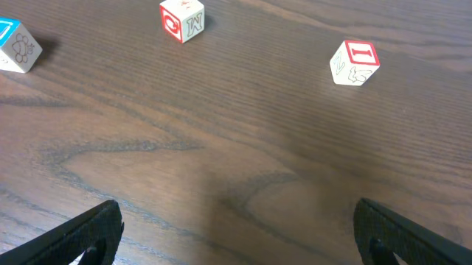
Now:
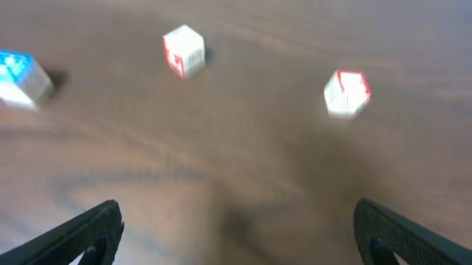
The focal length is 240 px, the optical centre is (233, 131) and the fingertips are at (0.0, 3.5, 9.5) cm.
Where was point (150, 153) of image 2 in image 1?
[147, 123]
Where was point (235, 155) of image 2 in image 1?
[235, 126]
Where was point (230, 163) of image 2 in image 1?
[230, 133]
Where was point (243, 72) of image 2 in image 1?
[245, 40]
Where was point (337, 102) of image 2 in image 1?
[343, 75]
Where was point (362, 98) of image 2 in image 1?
[370, 71]
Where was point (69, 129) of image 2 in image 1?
[62, 98]
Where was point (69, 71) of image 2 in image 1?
[59, 39]
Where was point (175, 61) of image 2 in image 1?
[172, 28]
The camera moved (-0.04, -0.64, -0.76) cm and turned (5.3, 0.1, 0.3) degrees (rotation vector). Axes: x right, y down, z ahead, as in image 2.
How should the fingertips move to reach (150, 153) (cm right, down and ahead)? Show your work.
Match in image 1: (147, 123)
Lens distortion: small
Without the rotation = (147, 123) rotated by (-5.3, -0.1, -0.3) degrees = (146, 146)
Disparity in y = 146 - 153 = -7 px, too small to triangulate
Depth ≈ 20.8 cm
Right of the camera = (x - centre x) · depth / focal length = (150 - 233) · 20.8 / 240 = -7.2 cm
Down from the camera = (y - centre y) · depth / focal length = (153 - 131) · 20.8 / 240 = 1.9 cm
From the fingertips = (right, down, depth) - fingertips = (-7.2, 1.9, 20.8) - (0.0, 3.5, 9.5) = (-7.2, -1.6, 11.3) cm
Between the fingers? no
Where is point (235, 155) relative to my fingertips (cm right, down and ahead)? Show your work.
Match in image 1: (235, 126)
Lens distortion: small
Without the rotation = (235, 126) rotated by (-5.3, -0.1, -0.3) degrees = (235, 148)
Disparity in y = 148 - 155 = -7 px, too small to triangulate
Depth ≈ 21.6 cm
Right of the camera = (x - centre x) · depth / focal length = (235 - 233) · 21.6 / 240 = 0.2 cm
Down from the camera = (y - centre y) · depth / focal length = (155 - 131) · 21.6 / 240 = 2.2 cm
From the fingertips = (right, down, depth) - fingertips = (0.2, 2.2, 21.6) - (0.0, 3.5, 9.5) = (0.2, -1.3, 12.1) cm
Between the fingers? no
